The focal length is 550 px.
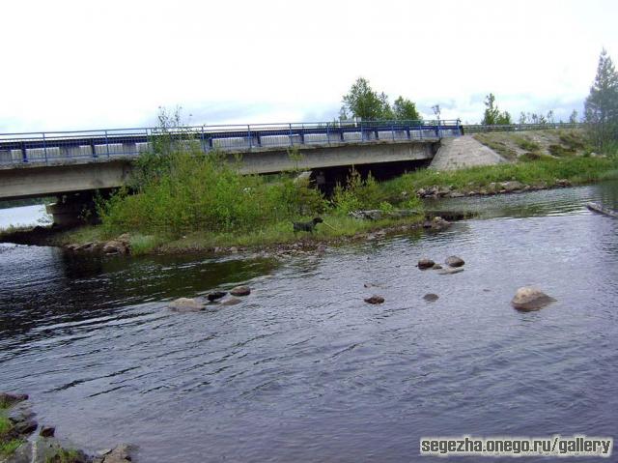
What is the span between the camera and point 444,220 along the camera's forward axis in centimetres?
3728

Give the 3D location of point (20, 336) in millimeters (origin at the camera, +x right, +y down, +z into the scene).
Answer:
(-9672, 3532, 18562)

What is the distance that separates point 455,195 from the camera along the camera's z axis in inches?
2370

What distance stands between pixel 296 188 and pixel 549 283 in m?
23.6

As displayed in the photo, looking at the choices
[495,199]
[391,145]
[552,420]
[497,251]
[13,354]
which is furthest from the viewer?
[391,145]

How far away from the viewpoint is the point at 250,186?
38.8 meters

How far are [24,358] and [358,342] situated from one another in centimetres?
974

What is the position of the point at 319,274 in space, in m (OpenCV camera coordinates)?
(0.43, 1.85, 23.58)

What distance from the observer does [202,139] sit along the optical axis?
51.0 meters

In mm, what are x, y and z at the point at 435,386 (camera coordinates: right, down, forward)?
(2559, 3114, 11148)

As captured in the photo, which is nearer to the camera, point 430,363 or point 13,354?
point 430,363

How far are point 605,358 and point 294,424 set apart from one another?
6.65 meters

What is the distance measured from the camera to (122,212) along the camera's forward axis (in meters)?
43.0

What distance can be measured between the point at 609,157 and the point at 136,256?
196 ft

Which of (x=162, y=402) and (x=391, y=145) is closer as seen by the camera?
(x=162, y=402)

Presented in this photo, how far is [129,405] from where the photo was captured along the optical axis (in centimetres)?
1189

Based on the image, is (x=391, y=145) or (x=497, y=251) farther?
(x=391, y=145)

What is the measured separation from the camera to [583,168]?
61.7 m

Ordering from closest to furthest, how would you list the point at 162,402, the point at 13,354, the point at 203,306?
the point at 162,402 → the point at 13,354 → the point at 203,306

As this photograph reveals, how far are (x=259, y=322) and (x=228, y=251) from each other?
16.4 metres

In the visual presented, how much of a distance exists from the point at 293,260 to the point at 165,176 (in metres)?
19.1

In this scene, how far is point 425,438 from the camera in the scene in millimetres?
9289

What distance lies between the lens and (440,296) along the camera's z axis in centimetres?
1791
